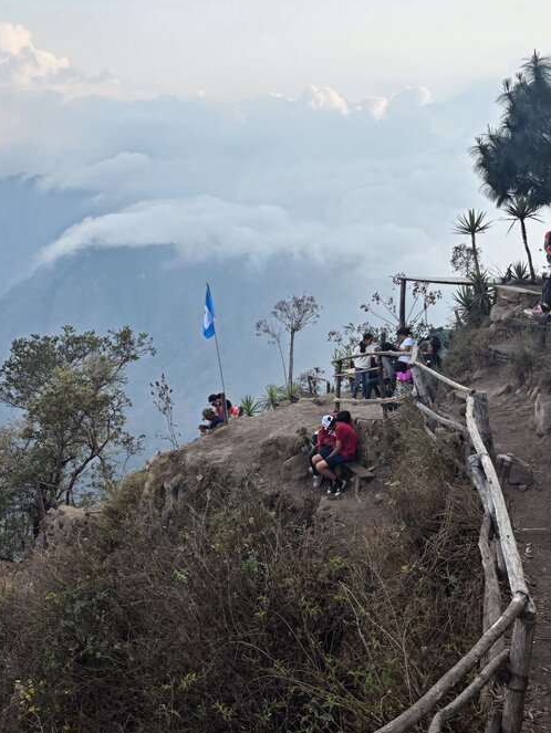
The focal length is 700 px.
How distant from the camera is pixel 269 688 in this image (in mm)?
5941

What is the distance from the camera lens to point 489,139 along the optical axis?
58.6ft

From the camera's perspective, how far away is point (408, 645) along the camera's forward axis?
5.23 metres

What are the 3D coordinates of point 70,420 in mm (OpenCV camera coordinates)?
(-6364, 1677, 21680)

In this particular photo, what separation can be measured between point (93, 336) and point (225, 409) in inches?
525

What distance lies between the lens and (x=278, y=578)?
21.6ft

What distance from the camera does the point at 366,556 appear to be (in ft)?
21.9

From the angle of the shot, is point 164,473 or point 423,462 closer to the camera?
point 423,462

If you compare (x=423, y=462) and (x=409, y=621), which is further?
(x=423, y=462)

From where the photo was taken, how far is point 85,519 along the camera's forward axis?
13.8m

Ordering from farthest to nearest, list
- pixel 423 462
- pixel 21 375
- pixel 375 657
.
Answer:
pixel 21 375 → pixel 423 462 → pixel 375 657

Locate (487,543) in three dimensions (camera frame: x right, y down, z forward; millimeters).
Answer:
(1701, 1419, 5720)

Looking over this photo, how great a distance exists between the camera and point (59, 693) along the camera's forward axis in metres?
7.32

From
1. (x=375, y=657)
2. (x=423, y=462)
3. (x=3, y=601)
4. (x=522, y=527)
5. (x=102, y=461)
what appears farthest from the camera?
(x=102, y=461)

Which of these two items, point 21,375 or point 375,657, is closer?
point 375,657

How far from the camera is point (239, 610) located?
6498 millimetres

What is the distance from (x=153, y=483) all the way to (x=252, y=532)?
6.19m

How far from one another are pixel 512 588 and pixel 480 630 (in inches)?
38.8

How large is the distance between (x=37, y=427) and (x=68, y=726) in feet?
58.2

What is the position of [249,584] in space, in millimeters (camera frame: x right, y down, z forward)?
(-244, 2032, 6630)

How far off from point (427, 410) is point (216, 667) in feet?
13.8

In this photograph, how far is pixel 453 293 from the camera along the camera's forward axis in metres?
16.1

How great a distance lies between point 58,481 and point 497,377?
15266mm
